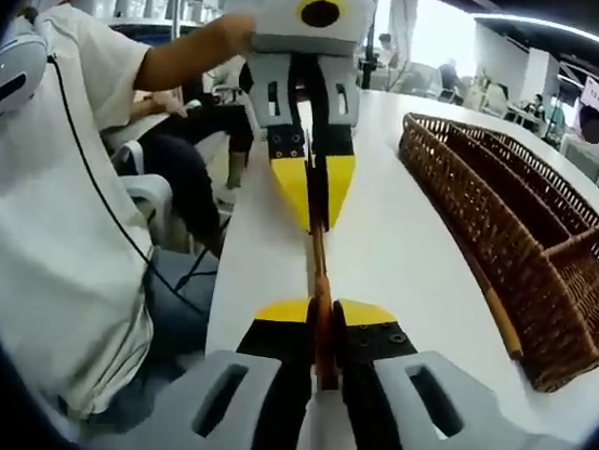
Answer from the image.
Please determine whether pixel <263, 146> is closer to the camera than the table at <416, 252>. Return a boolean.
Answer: False
